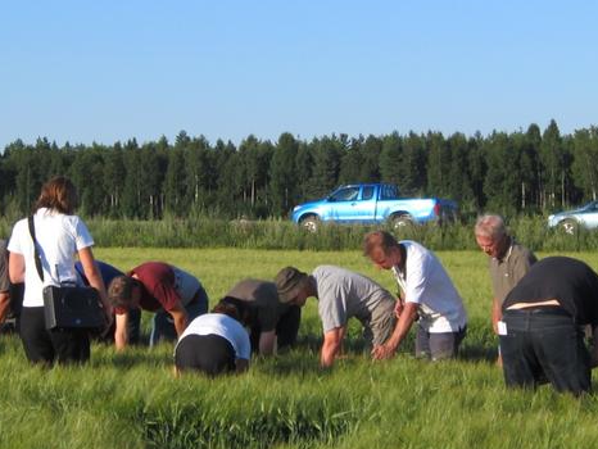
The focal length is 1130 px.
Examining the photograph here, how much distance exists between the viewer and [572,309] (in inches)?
312

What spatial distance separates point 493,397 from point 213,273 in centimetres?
1398

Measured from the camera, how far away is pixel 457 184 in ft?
214

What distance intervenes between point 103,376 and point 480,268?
16279mm

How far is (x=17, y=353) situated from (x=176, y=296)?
1493mm

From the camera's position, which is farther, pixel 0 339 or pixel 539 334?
pixel 0 339

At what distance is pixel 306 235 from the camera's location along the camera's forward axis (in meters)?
33.5

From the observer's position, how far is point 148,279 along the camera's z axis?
1030 centimetres

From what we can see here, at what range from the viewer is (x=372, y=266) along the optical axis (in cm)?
2523

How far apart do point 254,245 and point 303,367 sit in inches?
952

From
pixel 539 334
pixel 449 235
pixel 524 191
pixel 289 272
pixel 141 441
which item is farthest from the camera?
pixel 524 191

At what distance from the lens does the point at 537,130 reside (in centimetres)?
6685

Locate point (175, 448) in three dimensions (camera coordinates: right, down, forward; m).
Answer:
(-0.70, 1.25, 6.37)

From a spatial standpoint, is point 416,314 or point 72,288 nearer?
point 72,288

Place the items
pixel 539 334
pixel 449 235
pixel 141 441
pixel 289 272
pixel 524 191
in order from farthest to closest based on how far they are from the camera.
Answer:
pixel 524 191
pixel 449 235
pixel 289 272
pixel 539 334
pixel 141 441

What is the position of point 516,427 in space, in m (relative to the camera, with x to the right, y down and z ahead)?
(1.24, 1.16, 6.50)

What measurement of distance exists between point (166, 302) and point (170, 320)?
3.22ft

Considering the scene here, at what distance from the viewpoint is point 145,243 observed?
34.2 m

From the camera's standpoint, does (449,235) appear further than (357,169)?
No

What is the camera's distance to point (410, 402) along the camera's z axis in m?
7.57

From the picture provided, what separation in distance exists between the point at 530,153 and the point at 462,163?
13.0 feet

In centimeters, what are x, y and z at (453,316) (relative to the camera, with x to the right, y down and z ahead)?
(143, 84, 1048)

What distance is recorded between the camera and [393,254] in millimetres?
10095
